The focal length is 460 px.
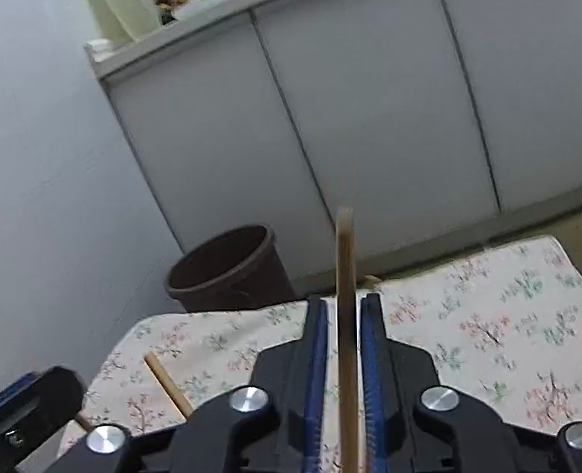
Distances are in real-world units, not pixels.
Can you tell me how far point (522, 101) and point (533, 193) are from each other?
232mm

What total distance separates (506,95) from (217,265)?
74.7 centimetres

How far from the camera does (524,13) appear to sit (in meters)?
0.806

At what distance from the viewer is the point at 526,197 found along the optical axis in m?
1.000

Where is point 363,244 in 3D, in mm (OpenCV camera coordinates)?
(173, 20, 1095)

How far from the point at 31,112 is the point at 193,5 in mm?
512

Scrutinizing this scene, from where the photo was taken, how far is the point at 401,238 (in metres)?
1.079

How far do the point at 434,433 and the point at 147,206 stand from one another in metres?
1.059

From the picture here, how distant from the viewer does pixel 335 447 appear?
37.7 cm

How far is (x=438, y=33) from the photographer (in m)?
0.856

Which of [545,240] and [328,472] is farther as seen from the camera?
[545,240]

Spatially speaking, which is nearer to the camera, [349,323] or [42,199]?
[349,323]

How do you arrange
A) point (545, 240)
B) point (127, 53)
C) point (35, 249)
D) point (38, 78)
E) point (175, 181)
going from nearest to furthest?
point (545, 240) < point (35, 249) < point (38, 78) < point (127, 53) < point (175, 181)

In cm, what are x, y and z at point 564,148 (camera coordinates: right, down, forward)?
(64.0, -20.0, 93.2)

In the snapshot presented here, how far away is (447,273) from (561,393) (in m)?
0.234

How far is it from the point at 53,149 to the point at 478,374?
0.790 metres

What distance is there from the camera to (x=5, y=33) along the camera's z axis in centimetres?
67.5

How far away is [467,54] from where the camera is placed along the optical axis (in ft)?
2.848

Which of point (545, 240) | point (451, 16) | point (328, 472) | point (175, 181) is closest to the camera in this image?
point (328, 472)

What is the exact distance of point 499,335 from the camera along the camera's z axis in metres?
0.406

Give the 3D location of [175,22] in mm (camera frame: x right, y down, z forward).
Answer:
(-261, -454, 897)

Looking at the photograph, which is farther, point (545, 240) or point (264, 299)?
point (264, 299)

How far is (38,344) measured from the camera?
629 millimetres
